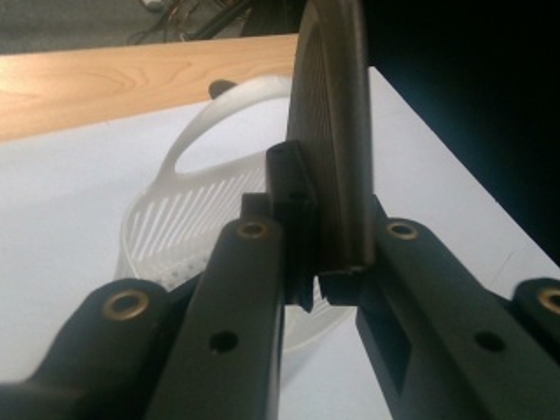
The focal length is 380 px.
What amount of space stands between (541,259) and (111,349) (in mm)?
538

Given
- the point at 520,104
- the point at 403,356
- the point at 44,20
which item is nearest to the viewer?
the point at 403,356

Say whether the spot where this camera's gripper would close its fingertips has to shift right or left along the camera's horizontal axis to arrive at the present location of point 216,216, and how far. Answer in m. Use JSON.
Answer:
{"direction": "left", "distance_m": 0.046}

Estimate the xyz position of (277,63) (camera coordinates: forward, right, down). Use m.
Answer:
(0.468, -0.003, -0.180)

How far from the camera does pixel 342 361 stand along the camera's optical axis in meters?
0.27

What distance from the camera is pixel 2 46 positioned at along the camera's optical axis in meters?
1.04

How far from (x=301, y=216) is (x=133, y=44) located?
1426 mm

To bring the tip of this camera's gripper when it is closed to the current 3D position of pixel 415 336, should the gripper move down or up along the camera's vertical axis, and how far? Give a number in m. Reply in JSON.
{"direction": "down", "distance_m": 0.025}

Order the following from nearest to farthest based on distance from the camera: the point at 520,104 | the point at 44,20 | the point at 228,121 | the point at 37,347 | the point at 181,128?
the point at 37,347 → the point at 181,128 → the point at 228,121 → the point at 520,104 → the point at 44,20

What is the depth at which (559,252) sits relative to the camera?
55.5cm

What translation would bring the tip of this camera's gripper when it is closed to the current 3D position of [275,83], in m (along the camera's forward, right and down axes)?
(0.048, -0.007, -0.048)

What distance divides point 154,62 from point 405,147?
0.30 metres

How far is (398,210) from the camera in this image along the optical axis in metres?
0.39

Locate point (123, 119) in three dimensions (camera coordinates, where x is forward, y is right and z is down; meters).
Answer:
(0.292, -0.121, -0.070)

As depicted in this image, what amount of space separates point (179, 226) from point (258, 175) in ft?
0.18

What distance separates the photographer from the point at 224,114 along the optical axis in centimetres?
14.6

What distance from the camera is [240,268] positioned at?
7.0cm

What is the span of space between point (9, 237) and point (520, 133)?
58.7 centimetres

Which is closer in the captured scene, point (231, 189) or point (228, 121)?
point (231, 189)

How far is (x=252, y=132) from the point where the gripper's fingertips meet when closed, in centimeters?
25.4

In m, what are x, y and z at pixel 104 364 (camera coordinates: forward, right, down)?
(0.052, -0.024, 0.021)

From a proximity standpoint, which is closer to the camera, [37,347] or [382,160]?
[37,347]

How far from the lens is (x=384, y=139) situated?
0.45 m

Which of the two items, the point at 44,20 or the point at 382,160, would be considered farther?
the point at 44,20

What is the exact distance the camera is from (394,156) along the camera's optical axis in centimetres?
43.8

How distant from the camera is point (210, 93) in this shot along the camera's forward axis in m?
0.38
